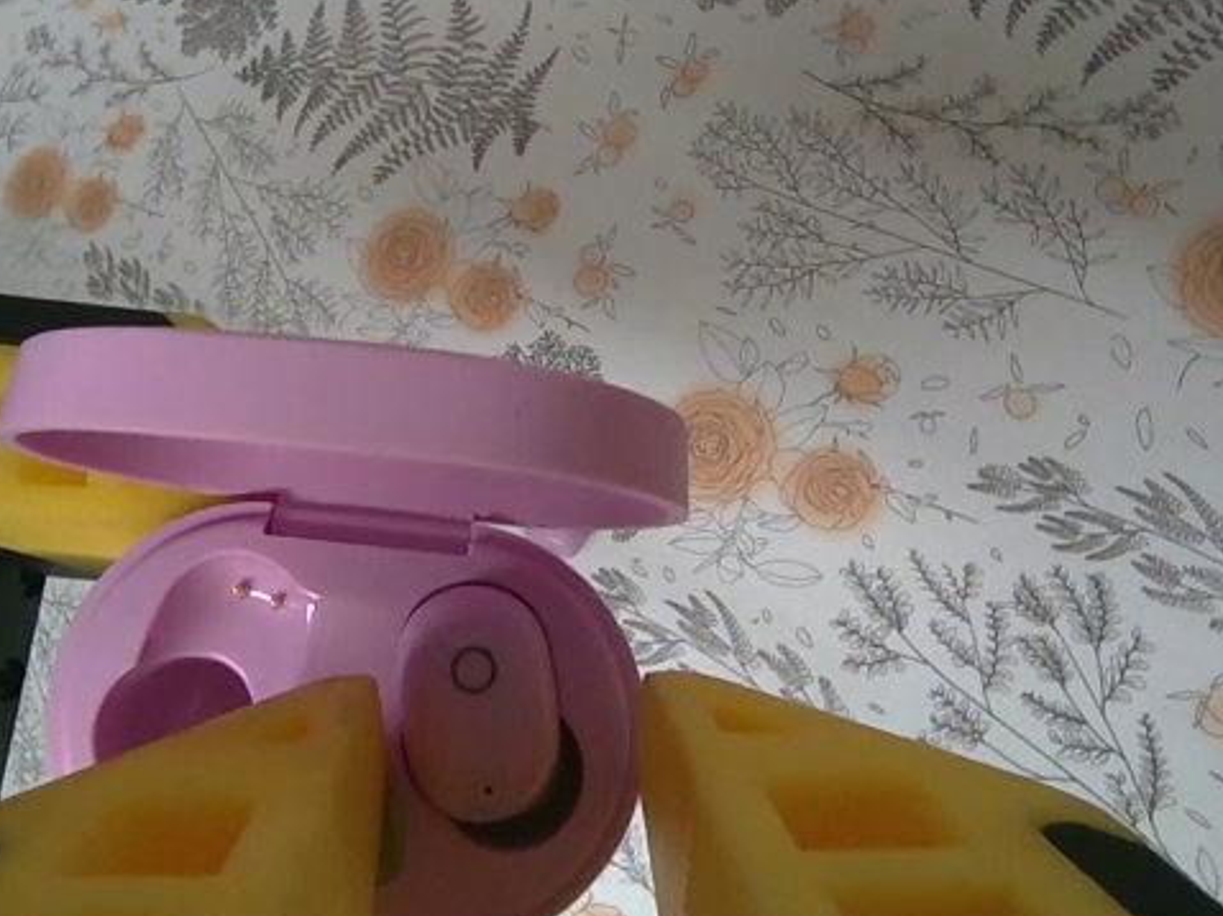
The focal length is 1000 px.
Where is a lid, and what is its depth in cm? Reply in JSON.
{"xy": [341, 423], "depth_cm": 7.0}
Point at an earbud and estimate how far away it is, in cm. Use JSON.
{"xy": [482, 735], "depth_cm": 9.3}
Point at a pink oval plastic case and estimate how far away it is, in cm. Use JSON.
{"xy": [262, 582], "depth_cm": 10.3}
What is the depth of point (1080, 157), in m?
0.331
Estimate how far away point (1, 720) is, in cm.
15.1
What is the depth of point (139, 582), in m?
0.100
